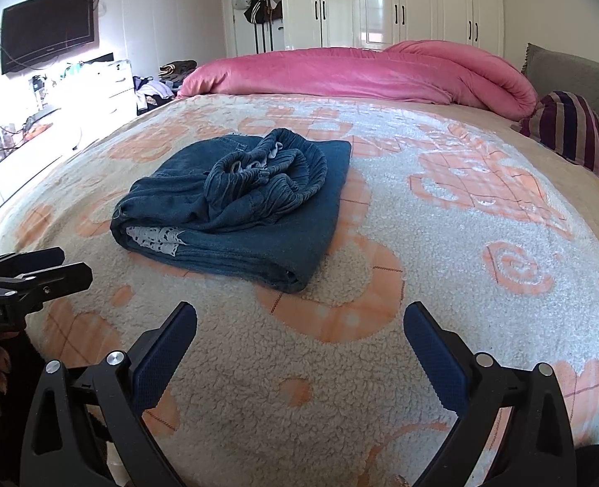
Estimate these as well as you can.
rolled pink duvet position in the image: (361,73)
